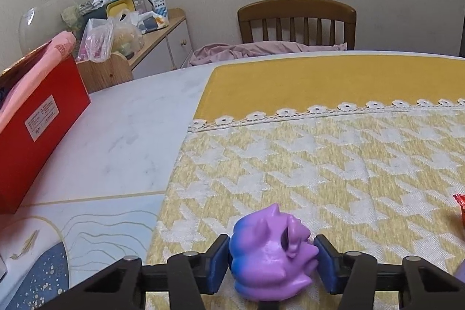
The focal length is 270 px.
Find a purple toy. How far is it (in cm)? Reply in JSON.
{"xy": [272, 257], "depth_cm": 12.0}
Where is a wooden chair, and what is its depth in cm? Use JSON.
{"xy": [296, 8], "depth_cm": 86.3}
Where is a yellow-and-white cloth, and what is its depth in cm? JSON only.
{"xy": [347, 166], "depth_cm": 22.9}
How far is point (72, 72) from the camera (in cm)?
35.8
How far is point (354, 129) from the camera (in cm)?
26.5
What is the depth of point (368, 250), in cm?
16.9
